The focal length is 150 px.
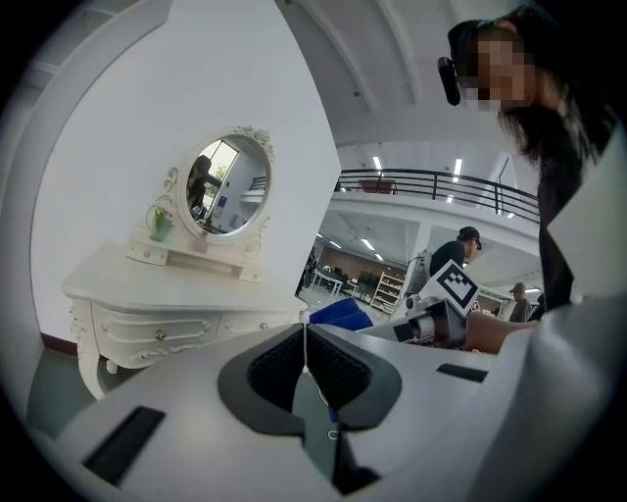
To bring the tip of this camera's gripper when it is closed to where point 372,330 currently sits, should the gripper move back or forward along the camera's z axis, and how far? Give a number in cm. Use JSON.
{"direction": "forward", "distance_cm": 3.9}

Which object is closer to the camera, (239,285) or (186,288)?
(186,288)

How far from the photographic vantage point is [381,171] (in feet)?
10.550

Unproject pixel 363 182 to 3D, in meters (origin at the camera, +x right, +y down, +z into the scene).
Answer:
(1.336, -1.725, 3.397)

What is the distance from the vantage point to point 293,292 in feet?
4.527

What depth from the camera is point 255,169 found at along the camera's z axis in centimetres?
80.1

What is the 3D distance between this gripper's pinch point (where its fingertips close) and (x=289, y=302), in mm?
694

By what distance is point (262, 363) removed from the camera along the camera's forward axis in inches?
2.40

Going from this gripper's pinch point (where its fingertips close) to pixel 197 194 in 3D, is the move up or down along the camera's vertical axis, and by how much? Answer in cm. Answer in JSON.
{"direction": "up", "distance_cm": 33.5}

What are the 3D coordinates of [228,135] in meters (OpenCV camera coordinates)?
(-0.418, -0.592, 0.583)

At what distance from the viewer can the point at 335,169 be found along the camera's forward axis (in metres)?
1.383

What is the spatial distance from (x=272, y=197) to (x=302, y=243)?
1.641ft

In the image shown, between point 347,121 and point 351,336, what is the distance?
212.77 inches

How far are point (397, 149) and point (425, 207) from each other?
2812mm

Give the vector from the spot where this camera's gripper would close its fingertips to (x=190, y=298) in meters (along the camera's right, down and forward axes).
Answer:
(-0.390, 0.097, 0.274)

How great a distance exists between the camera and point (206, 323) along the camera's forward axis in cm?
40.3

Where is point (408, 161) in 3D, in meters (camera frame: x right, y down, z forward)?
(3.225, -2.995, 3.934)

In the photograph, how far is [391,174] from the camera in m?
3.236

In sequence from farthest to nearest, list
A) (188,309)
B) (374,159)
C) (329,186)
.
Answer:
1. (374,159)
2. (329,186)
3. (188,309)

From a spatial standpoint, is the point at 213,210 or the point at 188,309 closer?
the point at 188,309

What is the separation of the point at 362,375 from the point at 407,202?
334.1 centimetres

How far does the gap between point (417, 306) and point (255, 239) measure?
0.894 meters

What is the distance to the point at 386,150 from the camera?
3.974 m

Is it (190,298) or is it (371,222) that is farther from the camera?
(371,222)

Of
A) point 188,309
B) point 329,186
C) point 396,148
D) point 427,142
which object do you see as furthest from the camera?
point 396,148

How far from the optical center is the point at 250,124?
2.068 feet

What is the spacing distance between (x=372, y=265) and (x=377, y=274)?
43.9 cm
